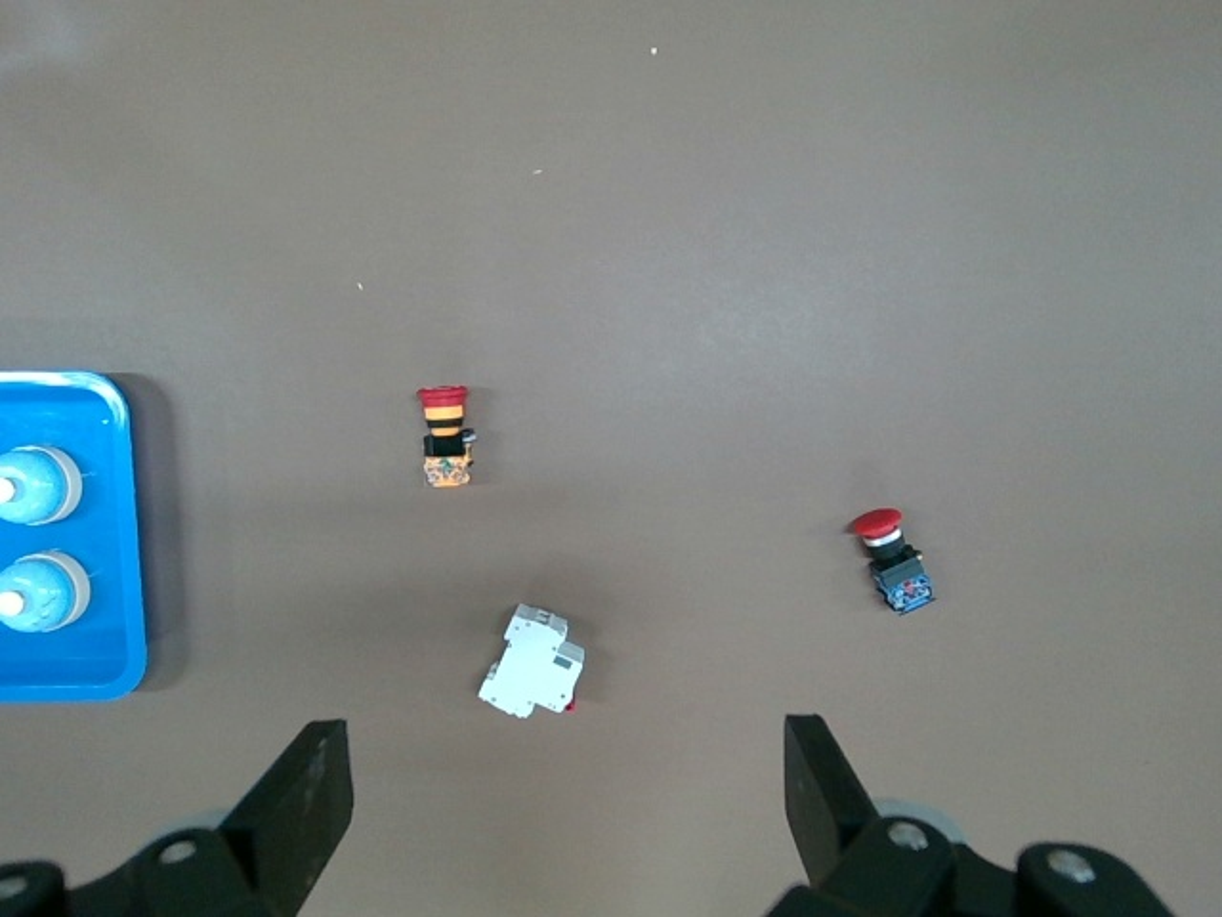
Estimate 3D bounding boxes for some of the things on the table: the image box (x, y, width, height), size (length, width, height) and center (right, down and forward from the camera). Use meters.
1. blue toy figure: [853, 508, 81, 107]; [0.082, 0.039, 0.031]; [0.222, 0.080, 0.587] m

